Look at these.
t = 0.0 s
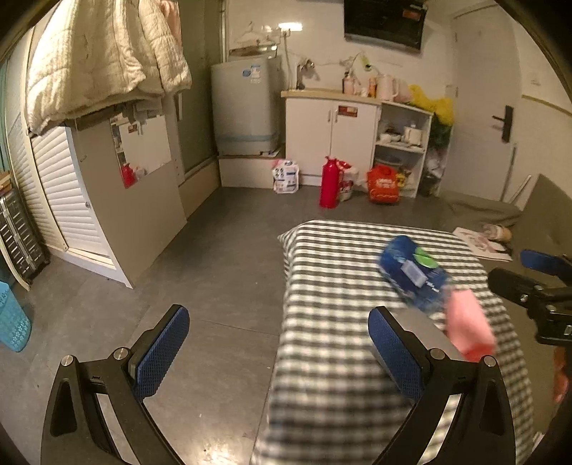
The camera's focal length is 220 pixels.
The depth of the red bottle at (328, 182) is 1.407m.
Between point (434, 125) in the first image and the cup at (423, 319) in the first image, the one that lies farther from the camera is point (434, 125) in the first image.
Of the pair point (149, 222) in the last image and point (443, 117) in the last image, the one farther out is point (443, 117) in the last image.
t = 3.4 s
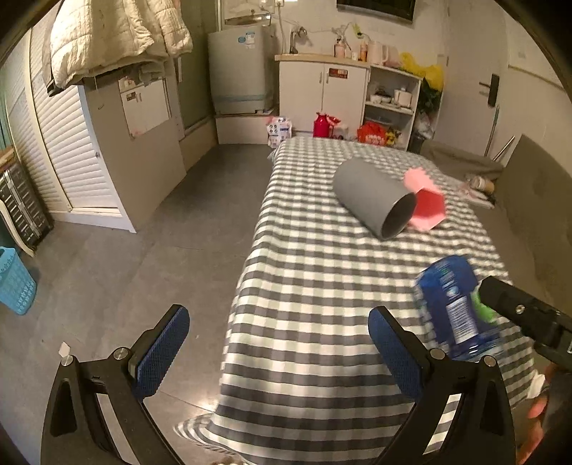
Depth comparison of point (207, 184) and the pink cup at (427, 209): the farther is point (207, 184).
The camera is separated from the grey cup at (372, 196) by 0.231m.
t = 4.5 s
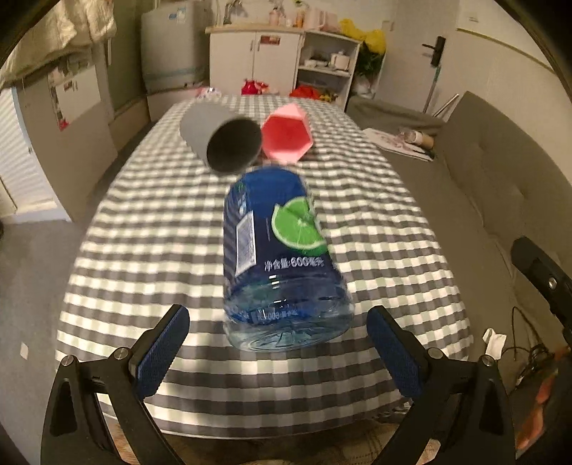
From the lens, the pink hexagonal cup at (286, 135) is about 0.247m away.
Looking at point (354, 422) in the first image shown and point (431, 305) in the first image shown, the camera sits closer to point (354, 422) in the first image shown.
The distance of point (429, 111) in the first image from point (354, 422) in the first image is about 2.042m.
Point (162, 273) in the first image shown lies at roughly 1.028m from the camera.
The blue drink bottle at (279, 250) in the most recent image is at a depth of 0.104m.
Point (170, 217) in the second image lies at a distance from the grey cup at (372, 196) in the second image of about 1.119m.
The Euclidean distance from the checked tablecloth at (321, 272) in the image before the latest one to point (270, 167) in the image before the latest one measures 1.365m.
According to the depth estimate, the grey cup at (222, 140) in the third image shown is 0.254m from the camera.
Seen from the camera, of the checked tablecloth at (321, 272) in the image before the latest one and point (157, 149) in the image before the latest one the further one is point (157, 149) in the image before the latest one.
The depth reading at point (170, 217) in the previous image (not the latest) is 1.102m.
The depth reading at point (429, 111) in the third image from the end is 1.243m.
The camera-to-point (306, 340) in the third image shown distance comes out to 0.116m.
